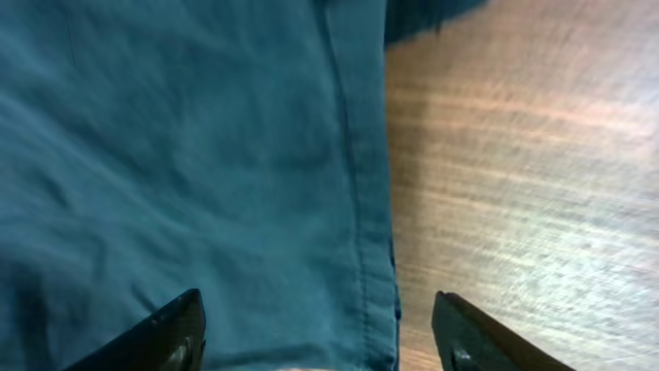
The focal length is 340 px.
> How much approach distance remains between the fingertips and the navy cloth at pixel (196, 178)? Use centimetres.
Looks like 4.9 cm.
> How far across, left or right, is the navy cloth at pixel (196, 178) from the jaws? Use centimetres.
5.2 cm to the left or so.
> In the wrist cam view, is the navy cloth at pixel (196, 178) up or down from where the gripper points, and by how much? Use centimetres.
Should be 1.8 cm up.
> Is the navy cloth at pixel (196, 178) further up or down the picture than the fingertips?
In the picture, the navy cloth at pixel (196, 178) appears further up.
